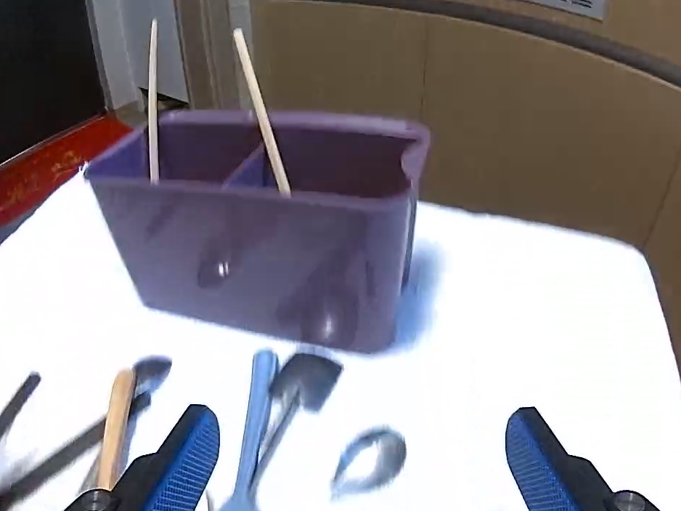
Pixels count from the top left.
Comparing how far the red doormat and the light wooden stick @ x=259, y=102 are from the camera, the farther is the red doormat.
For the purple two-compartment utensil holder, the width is 11.6 centimeters.
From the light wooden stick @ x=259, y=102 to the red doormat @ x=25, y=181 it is 194.5 centimeters.
